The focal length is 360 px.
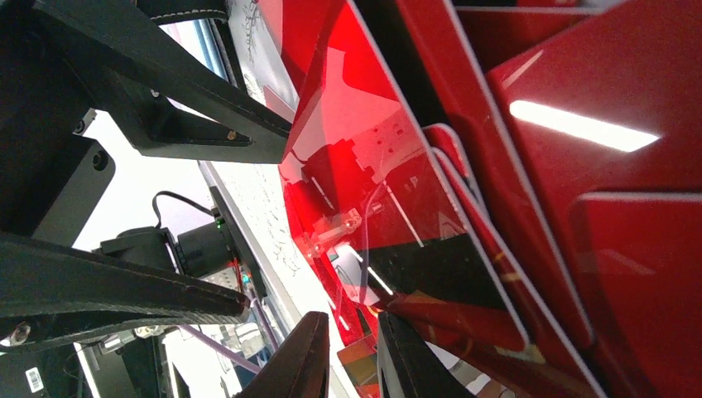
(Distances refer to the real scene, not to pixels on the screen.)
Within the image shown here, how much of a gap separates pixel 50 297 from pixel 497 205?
87mm

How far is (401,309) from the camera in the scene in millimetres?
87

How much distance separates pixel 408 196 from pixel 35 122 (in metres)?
0.12

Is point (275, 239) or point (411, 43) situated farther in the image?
point (275, 239)

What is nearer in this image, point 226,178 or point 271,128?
point 271,128

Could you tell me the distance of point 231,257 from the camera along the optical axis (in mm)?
434

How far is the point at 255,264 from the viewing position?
1.257ft

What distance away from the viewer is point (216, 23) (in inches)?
6.07

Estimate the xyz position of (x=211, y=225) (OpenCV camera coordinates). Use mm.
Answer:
(-176, 29, 443)

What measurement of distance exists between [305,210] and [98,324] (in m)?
0.07

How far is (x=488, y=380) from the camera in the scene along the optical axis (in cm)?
6.3

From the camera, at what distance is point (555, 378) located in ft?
0.15

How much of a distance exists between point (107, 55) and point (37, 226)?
0.194 feet

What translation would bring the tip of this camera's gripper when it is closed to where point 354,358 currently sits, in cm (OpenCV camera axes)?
(-0.1, 3.2, 5.5)

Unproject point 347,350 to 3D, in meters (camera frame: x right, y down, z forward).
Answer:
(-0.002, 0.065, 0.156)

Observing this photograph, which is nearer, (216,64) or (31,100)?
(31,100)

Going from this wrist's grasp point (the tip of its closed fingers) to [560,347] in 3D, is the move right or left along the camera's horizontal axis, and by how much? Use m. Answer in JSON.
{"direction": "right", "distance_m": 0.023}

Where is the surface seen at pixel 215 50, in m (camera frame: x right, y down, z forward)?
(-0.064, -0.071, 0.165)

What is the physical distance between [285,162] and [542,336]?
0.328ft

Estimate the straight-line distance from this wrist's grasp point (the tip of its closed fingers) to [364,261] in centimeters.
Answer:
1.8

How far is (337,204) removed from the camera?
9.8 cm

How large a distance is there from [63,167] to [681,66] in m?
0.15

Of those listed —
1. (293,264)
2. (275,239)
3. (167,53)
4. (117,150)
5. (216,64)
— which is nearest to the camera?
(167,53)

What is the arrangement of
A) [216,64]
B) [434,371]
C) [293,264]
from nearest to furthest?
[434,371], [216,64], [293,264]

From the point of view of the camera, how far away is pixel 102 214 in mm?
652

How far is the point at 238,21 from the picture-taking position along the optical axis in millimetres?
138

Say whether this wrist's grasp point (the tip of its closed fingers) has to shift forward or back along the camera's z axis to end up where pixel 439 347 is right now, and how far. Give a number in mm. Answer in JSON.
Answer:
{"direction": "back", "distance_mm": 21}
